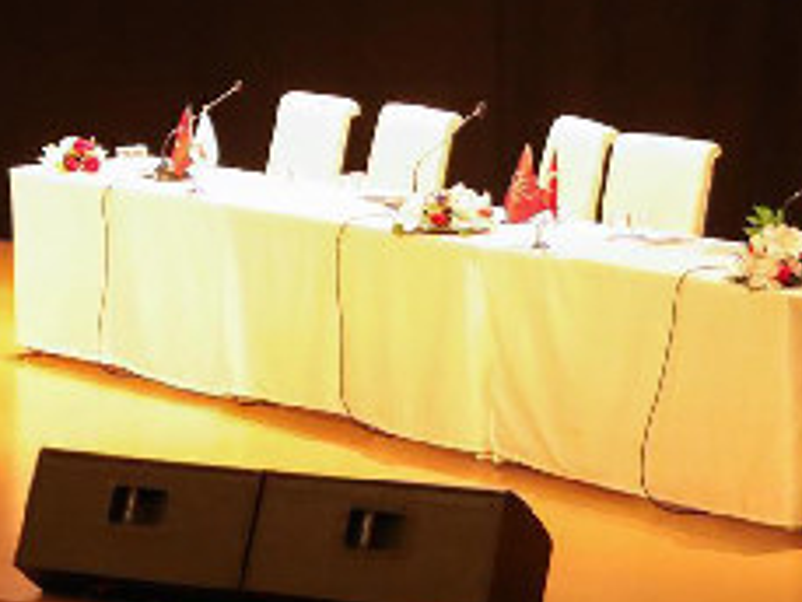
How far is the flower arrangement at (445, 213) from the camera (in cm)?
773.8
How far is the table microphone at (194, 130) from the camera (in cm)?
897.3
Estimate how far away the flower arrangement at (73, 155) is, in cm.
914.1
